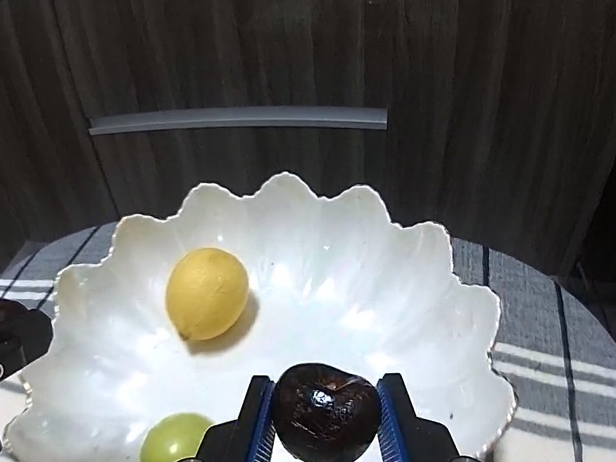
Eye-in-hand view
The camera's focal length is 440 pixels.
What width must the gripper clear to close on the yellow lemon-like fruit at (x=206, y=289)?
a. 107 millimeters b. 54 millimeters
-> b
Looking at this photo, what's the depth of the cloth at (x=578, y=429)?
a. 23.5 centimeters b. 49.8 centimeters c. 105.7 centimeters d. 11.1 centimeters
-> a
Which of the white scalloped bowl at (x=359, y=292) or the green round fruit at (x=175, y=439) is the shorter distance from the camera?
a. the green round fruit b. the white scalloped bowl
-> a
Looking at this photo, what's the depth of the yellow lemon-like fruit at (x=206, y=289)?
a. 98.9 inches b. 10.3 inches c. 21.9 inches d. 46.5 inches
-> b
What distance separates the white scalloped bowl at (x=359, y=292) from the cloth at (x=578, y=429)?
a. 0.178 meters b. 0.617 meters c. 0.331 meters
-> a
